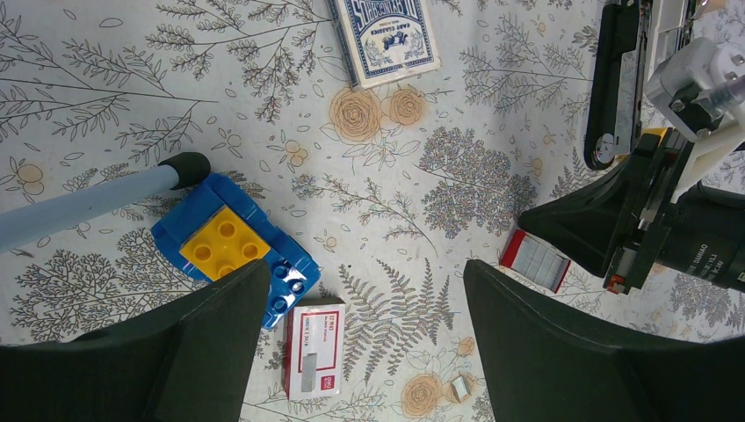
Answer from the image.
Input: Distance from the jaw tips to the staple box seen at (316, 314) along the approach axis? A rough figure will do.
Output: Roughly 3 cm.
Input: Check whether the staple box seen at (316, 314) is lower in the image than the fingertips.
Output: Yes.
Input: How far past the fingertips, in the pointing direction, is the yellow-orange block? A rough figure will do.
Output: Roughly 3 cm.
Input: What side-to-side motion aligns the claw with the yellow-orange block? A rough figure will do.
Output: 7 cm left.
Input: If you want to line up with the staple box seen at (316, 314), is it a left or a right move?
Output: Left.
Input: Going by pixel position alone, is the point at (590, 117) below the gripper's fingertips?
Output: No.
